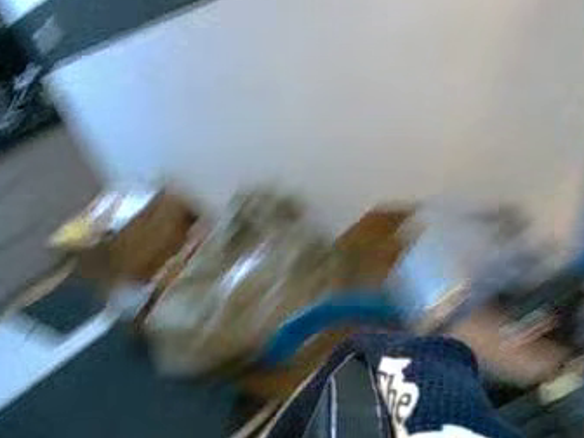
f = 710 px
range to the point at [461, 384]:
8.5 centimetres
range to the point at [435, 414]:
8.0 centimetres
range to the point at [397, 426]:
8.0 centimetres
